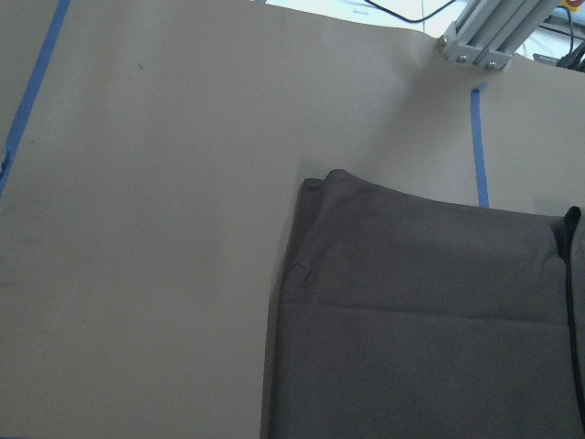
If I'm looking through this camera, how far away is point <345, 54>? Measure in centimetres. 41.9 centimetres.
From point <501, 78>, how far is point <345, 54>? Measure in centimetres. 16.9 centimetres.
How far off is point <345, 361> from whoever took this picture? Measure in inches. 12.3 inches.
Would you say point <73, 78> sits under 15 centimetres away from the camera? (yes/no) No.
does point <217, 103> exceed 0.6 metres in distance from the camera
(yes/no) No.
